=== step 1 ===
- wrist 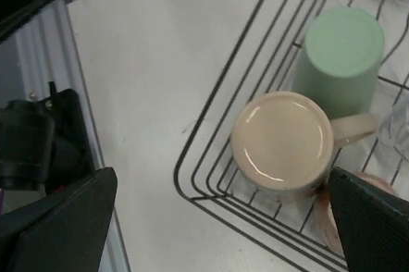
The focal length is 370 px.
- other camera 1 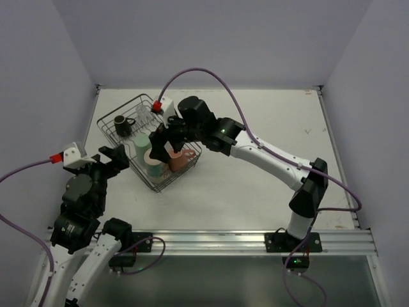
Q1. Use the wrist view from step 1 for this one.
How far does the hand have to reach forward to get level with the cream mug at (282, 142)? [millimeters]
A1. 77 millimeters

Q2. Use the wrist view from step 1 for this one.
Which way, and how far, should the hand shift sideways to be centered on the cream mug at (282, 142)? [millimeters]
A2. 44 millimeters to the right

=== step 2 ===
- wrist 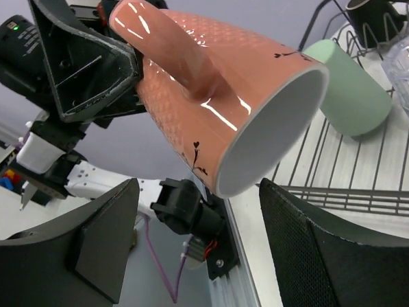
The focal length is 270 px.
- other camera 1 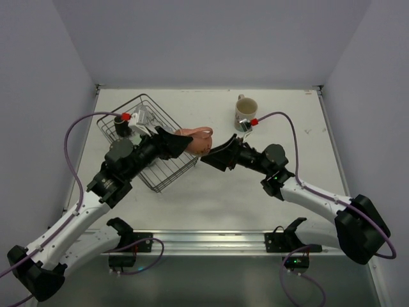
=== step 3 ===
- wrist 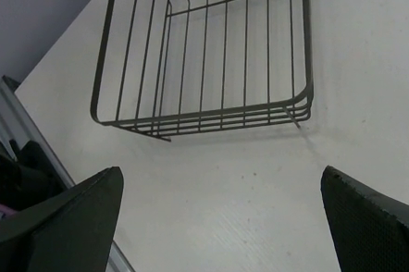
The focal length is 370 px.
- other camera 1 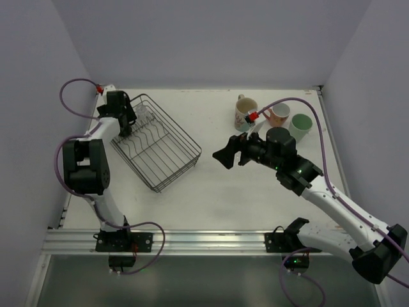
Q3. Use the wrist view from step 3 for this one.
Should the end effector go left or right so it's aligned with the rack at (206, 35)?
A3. left

